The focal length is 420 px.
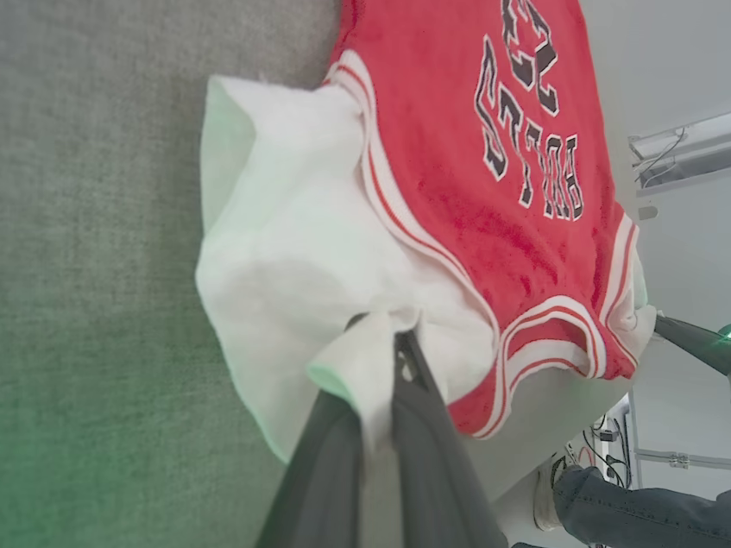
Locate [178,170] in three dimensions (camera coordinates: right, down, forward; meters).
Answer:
(-0.054, -0.030, 0.124)

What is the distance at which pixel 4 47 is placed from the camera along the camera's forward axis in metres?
0.098

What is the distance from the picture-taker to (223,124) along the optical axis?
4.72 inches

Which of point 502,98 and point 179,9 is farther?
point 502,98

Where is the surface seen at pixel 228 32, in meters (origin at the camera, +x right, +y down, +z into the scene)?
(-0.044, -0.078, 0.134)

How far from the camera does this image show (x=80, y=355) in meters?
0.111

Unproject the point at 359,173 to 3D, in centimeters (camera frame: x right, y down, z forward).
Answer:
(-0.2, -3.6, 15.2)

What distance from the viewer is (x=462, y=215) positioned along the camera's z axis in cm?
20.0

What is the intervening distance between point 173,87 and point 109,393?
8.8 centimetres

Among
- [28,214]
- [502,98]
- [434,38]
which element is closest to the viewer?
[28,214]

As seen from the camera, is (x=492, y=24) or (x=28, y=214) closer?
(x=28, y=214)

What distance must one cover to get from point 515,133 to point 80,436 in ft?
0.843

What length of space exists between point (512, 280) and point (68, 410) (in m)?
0.199

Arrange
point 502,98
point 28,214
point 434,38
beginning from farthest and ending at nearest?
point 502,98 > point 434,38 > point 28,214

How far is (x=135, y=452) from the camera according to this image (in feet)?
0.400

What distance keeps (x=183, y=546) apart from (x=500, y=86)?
266 mm

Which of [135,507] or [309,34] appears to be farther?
[309,34]

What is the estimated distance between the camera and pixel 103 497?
11.8 cm

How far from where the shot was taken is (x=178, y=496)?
0.433ft

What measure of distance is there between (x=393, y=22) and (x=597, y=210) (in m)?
0.272

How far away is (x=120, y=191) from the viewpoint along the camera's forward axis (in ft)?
0.375

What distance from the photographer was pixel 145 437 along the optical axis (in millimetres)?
123
